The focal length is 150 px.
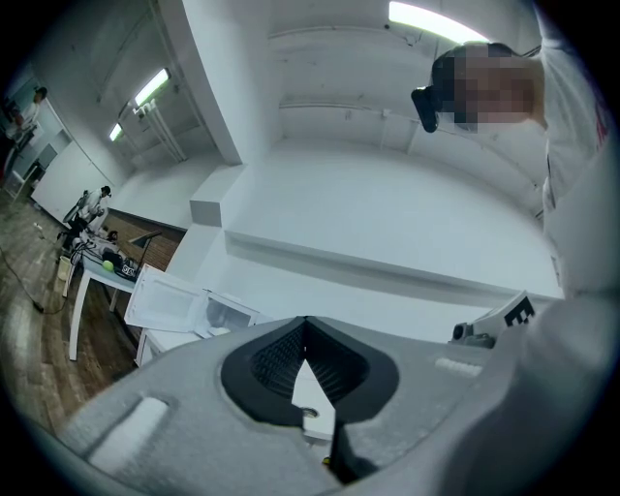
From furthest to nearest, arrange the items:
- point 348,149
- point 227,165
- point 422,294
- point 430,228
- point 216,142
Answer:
point 348,149, point 227,165, point 216,142, point 430,228, point 422,294

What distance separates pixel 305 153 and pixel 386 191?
102.9cm

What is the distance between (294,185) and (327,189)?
0.309 metres

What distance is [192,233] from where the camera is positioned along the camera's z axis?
3.650 feet

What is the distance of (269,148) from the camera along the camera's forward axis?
1.631m

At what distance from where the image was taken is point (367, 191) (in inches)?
47.45

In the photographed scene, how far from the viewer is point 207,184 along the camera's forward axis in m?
1.181

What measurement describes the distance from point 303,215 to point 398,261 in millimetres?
758

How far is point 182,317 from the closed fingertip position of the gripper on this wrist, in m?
0.807

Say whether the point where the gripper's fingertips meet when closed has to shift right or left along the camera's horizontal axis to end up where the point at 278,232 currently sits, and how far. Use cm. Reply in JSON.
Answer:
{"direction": "left", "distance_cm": 22.8}

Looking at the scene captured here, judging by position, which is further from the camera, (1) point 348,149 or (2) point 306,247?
(1) point 348,149

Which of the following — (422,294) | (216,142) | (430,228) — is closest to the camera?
(422,294)

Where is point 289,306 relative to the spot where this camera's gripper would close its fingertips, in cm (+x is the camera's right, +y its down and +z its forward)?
(-14.0, 37.1, 84.3)

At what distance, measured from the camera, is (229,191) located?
3.600ft

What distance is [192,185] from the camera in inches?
64.74

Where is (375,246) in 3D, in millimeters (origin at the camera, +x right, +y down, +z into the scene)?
(457, 12, 948)

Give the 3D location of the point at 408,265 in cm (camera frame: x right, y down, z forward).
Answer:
(66.4, 14.1, 86.0)

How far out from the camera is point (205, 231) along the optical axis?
43.63 inches

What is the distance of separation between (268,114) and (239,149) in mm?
713

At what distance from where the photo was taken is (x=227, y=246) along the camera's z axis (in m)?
1.187

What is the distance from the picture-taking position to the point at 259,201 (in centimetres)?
124.6

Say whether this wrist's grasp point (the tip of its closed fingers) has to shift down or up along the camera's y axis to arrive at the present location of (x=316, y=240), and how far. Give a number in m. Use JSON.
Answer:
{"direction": "up", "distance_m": 0.082}

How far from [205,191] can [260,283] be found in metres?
0.967

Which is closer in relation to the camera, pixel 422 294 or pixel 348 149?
pixel 422 294

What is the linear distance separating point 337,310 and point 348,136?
2024mm

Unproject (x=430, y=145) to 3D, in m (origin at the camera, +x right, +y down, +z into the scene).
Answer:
(1.562, -1.270, 1.331)

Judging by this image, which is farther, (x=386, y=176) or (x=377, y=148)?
(x=377, y=148)
